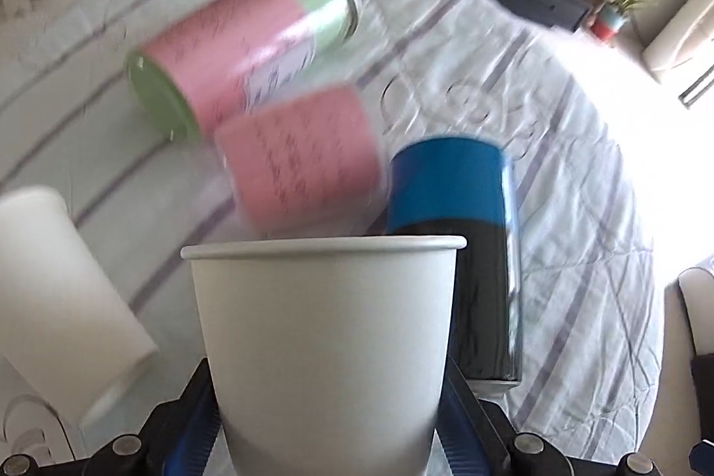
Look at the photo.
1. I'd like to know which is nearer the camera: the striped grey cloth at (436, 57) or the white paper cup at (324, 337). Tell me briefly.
The white paper cup, I think.
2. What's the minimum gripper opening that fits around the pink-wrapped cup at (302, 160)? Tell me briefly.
Something like 67 mm.
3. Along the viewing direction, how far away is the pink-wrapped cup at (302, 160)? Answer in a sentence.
I'd say 164 mm.
